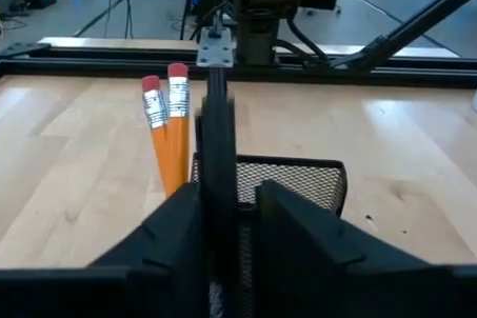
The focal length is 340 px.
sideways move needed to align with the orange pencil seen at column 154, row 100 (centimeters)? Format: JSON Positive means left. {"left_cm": 2.5}
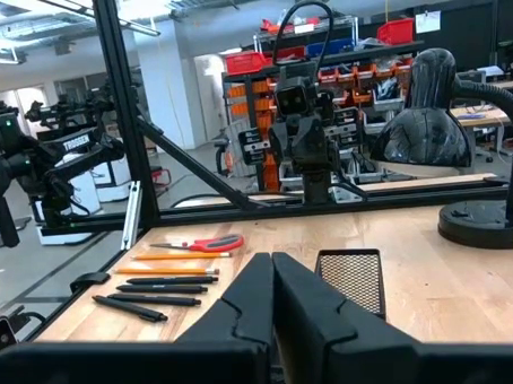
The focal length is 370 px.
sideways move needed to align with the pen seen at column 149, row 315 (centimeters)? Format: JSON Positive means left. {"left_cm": 11.5}
